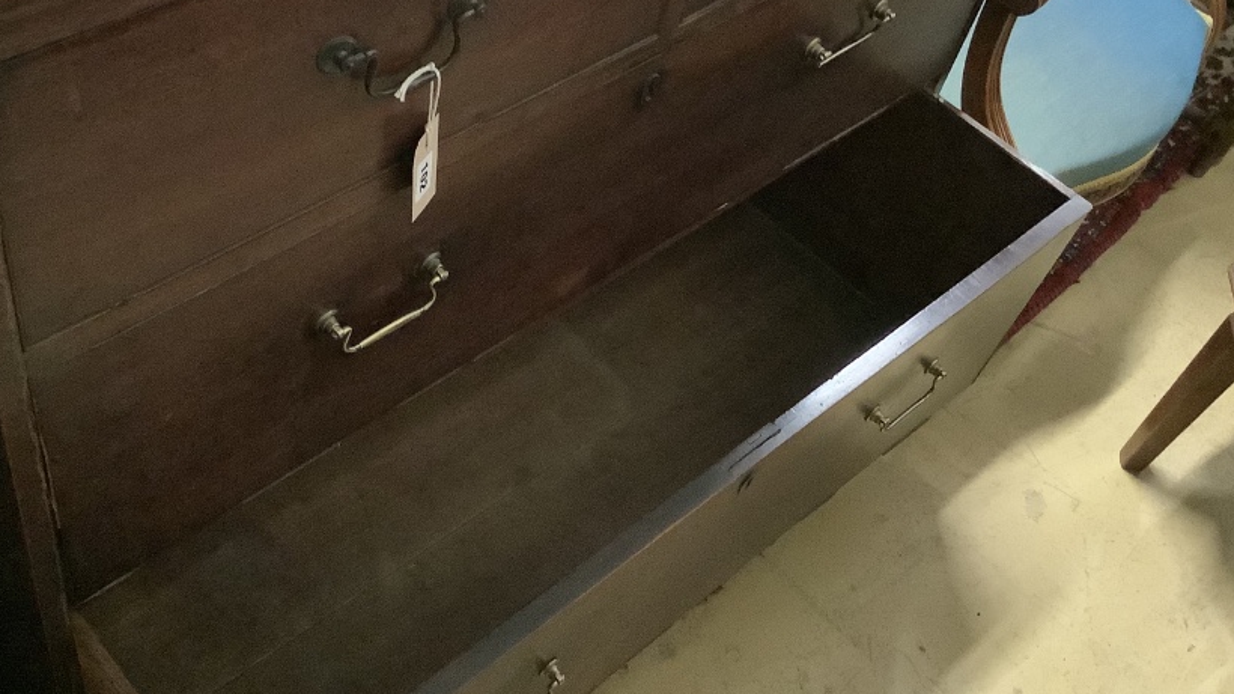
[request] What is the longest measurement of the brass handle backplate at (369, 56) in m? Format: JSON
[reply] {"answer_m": 0.109}
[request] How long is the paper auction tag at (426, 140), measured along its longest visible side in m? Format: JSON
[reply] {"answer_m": 0.102}
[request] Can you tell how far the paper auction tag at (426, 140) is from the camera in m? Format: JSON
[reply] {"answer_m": 1.236}
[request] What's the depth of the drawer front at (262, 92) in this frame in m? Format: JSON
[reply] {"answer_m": 1.126}
